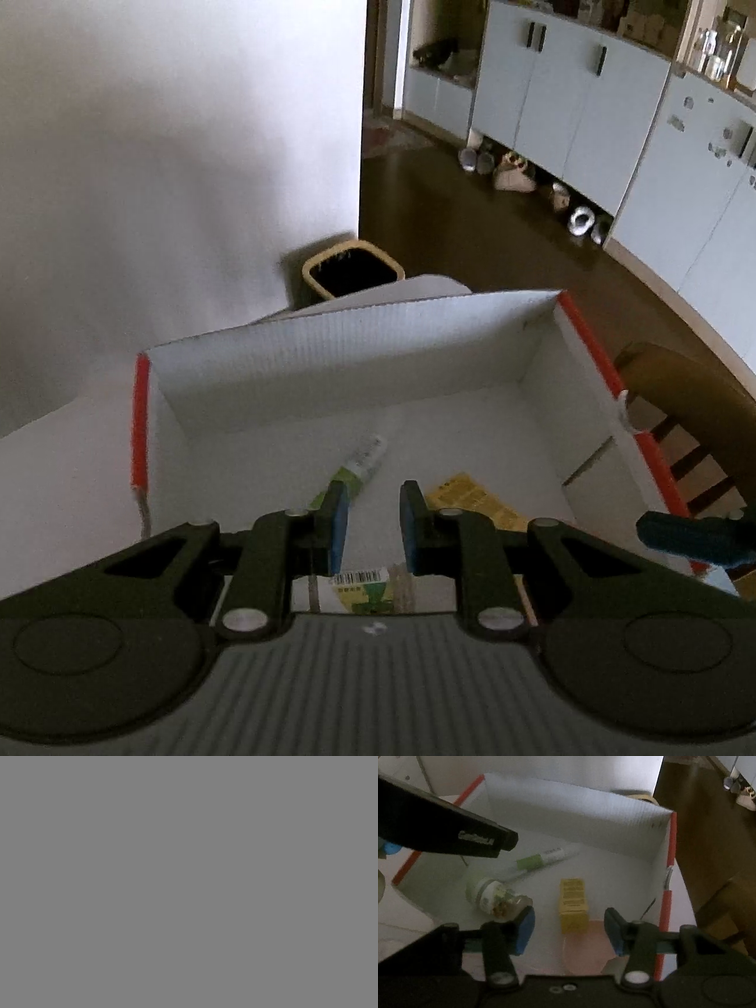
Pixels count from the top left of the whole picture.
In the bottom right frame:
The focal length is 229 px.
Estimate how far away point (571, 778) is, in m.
1.108
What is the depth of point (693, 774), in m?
1.874
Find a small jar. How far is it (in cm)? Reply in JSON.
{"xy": [492, 898], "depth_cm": 24.9}
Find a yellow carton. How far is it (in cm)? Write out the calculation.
Position in the image: (574, 904)
Endpoints: (558, 907), (587, 904)
Size in the image = sqrt((587 - 558)^2 + (907 - 904)^2) = 29 px
True size ≈ 3.0 cm
Distance = focal length * true size / size in the image = 229 * 3.0 / 29 = 23.7 cm
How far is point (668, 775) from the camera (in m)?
1.826
